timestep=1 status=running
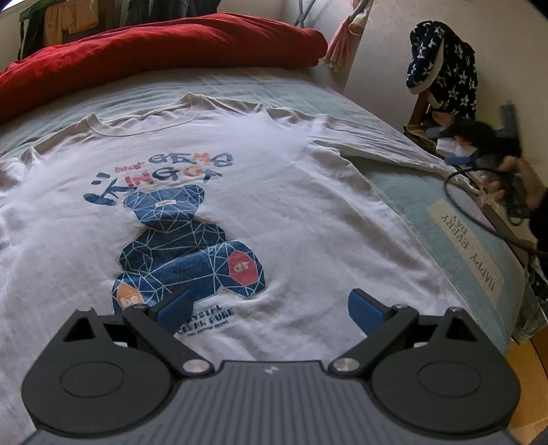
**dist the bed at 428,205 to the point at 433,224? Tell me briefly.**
It comes to 36 millimetres.

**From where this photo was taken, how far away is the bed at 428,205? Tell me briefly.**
I'd estimate 291 millimetres.

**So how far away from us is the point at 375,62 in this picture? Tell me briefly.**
Roughly 1279 millimetres from the viewpoint.

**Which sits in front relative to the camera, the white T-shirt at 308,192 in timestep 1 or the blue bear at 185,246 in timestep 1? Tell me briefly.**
The blue bear sits closer.

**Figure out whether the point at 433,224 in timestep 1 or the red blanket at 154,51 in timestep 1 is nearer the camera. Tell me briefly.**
The point at 433,224 in timestep 1, it seems.

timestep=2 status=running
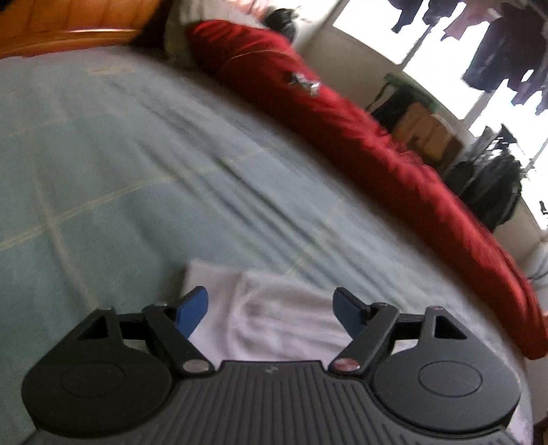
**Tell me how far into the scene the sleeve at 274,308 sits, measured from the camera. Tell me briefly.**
I'd say 202 millimetres.

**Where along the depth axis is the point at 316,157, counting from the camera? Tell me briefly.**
Estimated at 514 millimetres.

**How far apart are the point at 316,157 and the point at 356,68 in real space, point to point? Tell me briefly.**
Looks like 1887 millimetres.

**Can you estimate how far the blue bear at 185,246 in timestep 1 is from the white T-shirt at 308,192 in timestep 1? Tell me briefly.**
Somewhere around 127 millimetres.

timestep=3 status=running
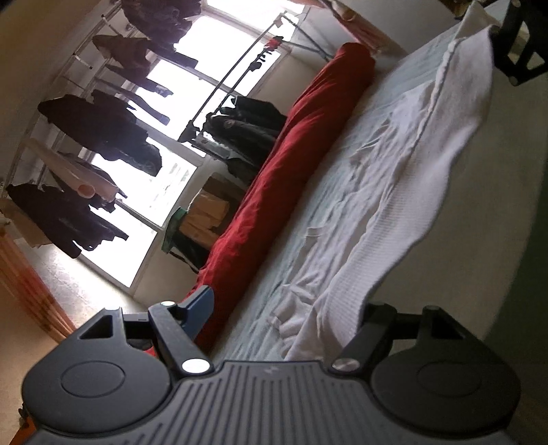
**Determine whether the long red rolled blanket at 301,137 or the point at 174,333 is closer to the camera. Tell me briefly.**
The point at 174,333 is nearer the lens.

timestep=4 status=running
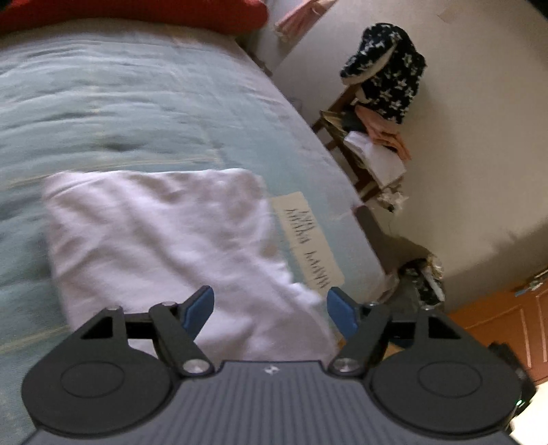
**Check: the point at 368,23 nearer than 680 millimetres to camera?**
no

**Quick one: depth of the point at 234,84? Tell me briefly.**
Estimated at 458 millimetres.

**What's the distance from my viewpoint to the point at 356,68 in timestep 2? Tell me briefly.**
The camera is 1777 millimetres from the point at 356,68 in timestep 2.

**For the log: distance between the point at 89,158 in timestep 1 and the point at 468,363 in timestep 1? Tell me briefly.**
They're about 327 millimetres apart.

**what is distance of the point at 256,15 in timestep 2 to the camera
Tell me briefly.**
It's about 957 millimetres away.

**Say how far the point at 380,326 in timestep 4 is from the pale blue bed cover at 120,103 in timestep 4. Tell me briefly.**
Roughly 374 millimetres in a straight line.

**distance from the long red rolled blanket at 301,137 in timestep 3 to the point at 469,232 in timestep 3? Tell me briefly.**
I get 599 millimetres.

